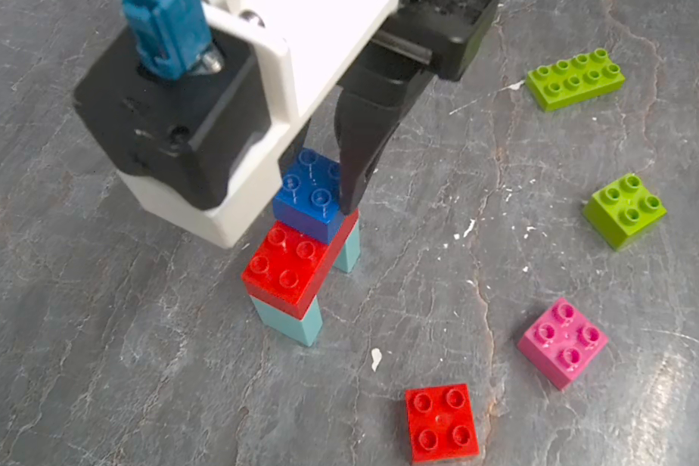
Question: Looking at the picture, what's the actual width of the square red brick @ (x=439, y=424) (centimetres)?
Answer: Roughly 3.2 centimetres.

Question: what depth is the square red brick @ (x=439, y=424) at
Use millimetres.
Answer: 247 millimetres or so.

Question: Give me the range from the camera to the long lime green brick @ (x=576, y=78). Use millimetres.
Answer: The long lime green brick @ (x=576, y=78) sits about 367 millimetres away.

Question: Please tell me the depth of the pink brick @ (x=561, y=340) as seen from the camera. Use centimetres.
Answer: About 26.6 centimetres.

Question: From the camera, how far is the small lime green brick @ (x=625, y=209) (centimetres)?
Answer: I'd estimate 30.0 centimetres.

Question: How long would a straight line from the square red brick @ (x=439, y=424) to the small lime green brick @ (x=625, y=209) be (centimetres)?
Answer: Close to 16.2 centimetres.

